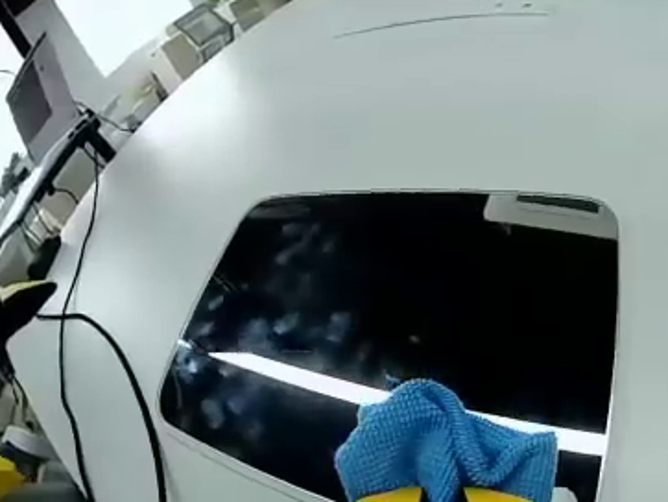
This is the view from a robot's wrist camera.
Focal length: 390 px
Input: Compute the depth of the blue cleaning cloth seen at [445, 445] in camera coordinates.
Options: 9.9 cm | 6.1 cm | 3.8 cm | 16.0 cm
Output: 9.9 cm
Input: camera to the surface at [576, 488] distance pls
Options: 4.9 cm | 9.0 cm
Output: 9.0 cm
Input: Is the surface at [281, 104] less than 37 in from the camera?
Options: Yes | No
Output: Yes
